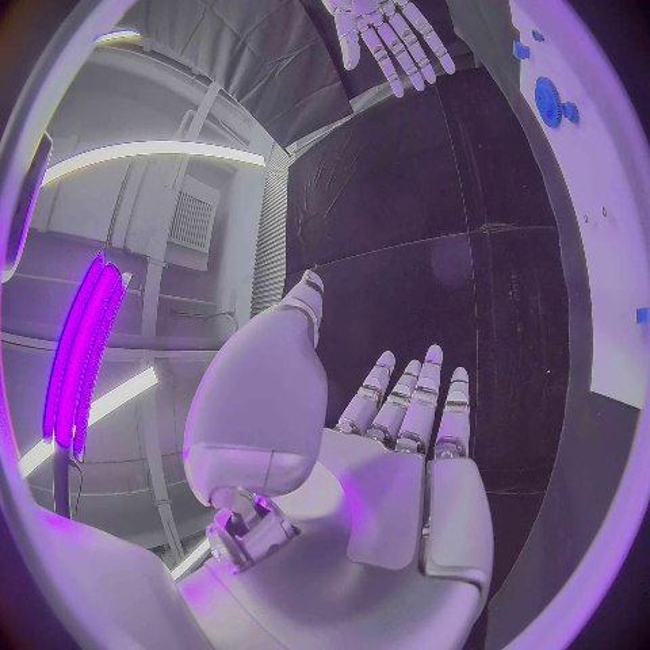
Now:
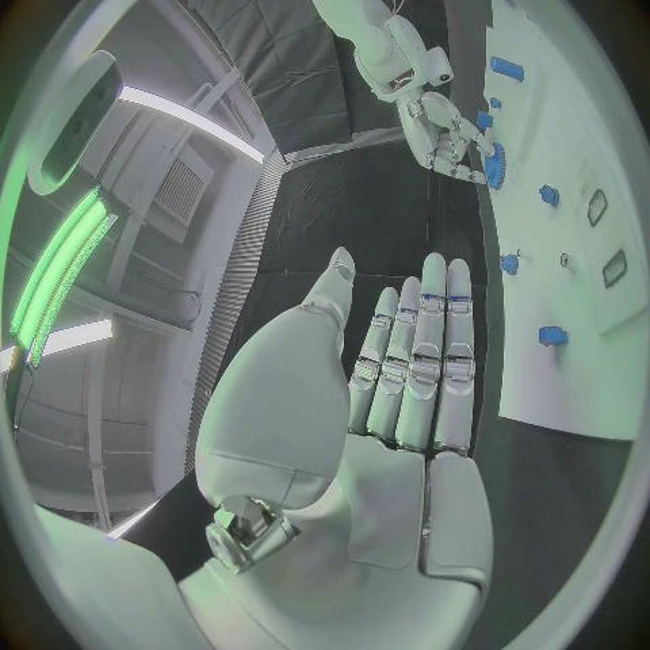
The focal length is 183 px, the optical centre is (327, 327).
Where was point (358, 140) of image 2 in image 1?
[357, 105]
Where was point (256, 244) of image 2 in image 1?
[279, 247]
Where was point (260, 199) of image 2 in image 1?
[272, 201]
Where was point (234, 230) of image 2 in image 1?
[254, 240]
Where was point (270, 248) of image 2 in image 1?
[293, 246]
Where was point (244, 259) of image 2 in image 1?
[270, 265]
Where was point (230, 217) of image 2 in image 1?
[247, 228]
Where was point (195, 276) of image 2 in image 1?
[226, 297]
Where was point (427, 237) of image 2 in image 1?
[460, 183]
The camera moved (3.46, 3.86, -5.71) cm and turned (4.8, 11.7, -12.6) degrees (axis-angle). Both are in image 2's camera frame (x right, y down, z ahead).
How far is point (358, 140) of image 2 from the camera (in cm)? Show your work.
Same point in image 1: (357, 105)
Lens distortion: too large to triangulate
Estimated depth ≈ 108.9 cm
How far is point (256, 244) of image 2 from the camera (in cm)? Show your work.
Same point in image 1: (279, 247)
Lens distortion: too large to triangulate
Estimated depth ≈ 130.8 cm
